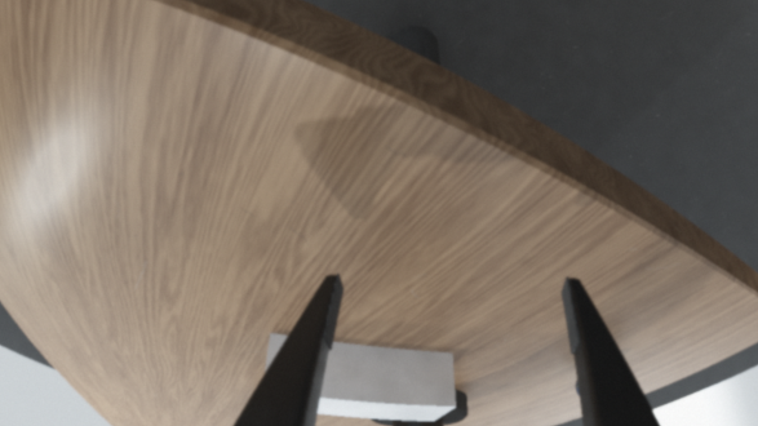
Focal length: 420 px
> Do you need to move left to be aligned with the block at (382,381)? True or false?
true
> How far sideways must you move the gripper to be aligned with the spot at pixel (425,248)?
1.1 cm left
> Question for the scene: gripper goes 3.2 cm ahead in its facing direction — is the block at (382,381) still beyond it? True or false?
false
> what's the side-to-side gap from the fingers to the spot at pixel (297,298)
7.6 cm left
